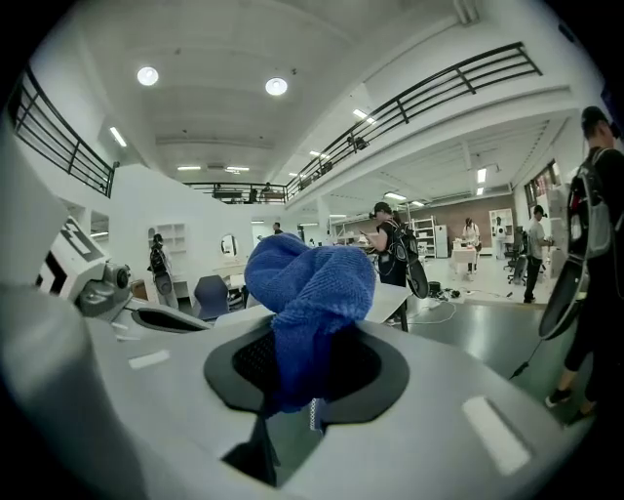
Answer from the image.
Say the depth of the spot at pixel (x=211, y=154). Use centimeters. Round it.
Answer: It's about 543 centimeters away.
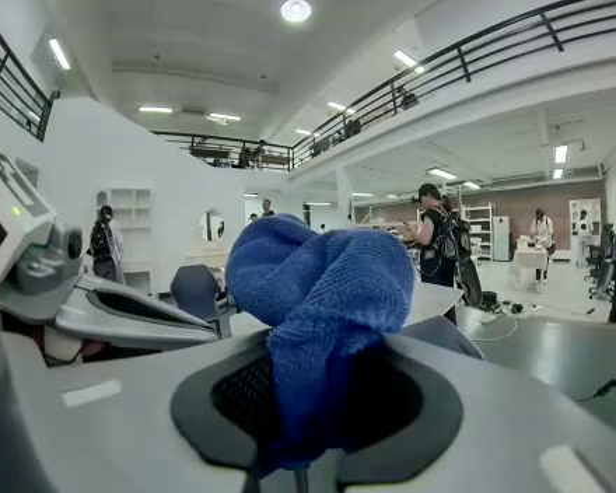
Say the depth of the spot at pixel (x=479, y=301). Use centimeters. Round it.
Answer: It's about 150 centimeters away.
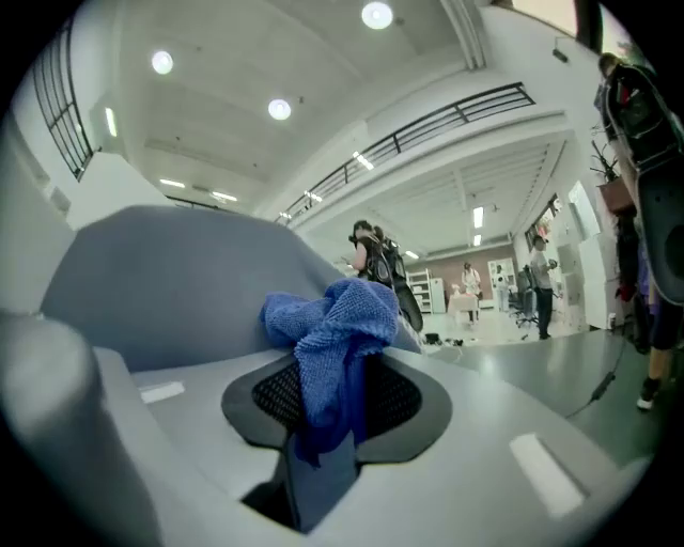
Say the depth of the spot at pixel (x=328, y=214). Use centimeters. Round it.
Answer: It's about 327 centimeters away.
